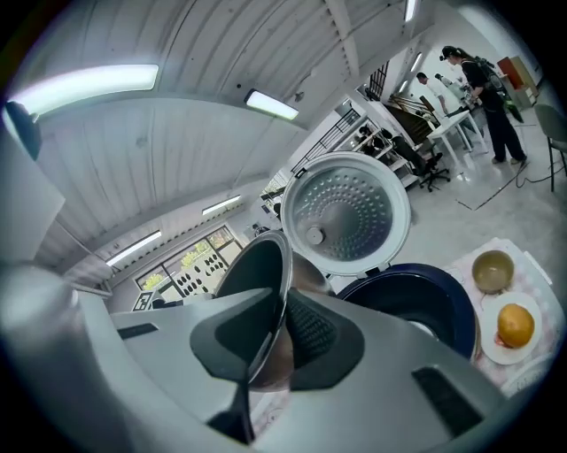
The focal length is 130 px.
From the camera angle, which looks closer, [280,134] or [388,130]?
[388,130]

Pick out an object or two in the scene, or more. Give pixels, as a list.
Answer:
- plate (496, 349)
- orange (516, 326)

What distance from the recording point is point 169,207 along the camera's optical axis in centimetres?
213.0

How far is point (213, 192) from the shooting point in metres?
2.907

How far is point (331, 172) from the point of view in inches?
9.70

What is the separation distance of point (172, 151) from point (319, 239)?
7.123ft

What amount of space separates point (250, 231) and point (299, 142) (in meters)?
3.388

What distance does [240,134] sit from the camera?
205.4cm

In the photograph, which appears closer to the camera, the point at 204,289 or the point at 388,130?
the point at 388,130

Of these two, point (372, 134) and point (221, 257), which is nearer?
point (372, 134)

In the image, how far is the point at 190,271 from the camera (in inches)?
141.98

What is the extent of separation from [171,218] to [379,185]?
359.2cm

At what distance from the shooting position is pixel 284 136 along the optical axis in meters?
3.074

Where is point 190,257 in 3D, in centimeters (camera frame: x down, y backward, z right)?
(106.5, -380.3, -296.5)

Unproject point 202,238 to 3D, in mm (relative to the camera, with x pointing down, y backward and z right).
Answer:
(496, -4282, -2794)

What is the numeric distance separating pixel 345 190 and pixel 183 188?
2.847 m

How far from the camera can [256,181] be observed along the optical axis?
400.0cm

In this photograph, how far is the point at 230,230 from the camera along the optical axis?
16.238 feet
